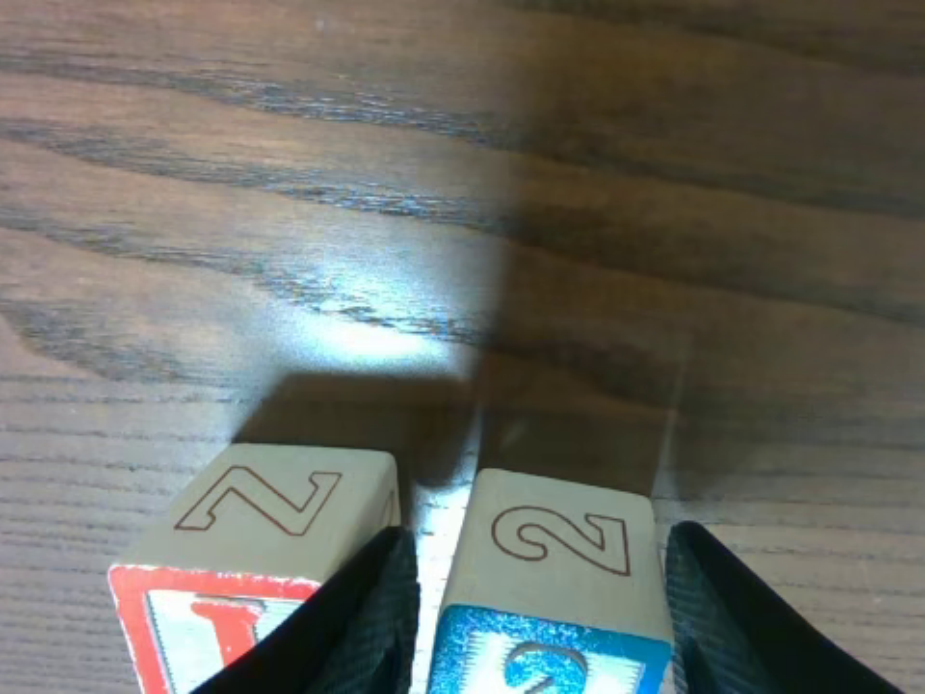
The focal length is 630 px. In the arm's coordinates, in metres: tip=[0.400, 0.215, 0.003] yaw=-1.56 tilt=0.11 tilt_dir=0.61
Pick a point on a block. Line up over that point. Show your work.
Block: at (280, 509)
Spot straight below the gripper: (532, 573)
Error right in the picture: about -0.037 m
Error up in the picture: about 0.011 m
Picture right, in the arm's axes = (cos(yaw), sin(yaw)) = (cos(-1.56), sin(-1.56)) = (0.011, -1.000)
Picture up, in the arm's axes = (-sin(yaw), cos(yaw)) = (1.000, 0.011)
Move = error right * picture right + error up * picture up = -0.037 * (0.011, -1.000) + 0.011 * (1.000, 0.011) = (0.011, 0.037) m
Target = tip + move = (0.400, 0.215) + (0.011, 0.037) = (0.411, 0.252) m
Length of the move = sqrt(0.011^2 + 0.037^2) = 0.039 m
Lined up before moving (within 0.02 m)? 0.039 >= 0.02, so no
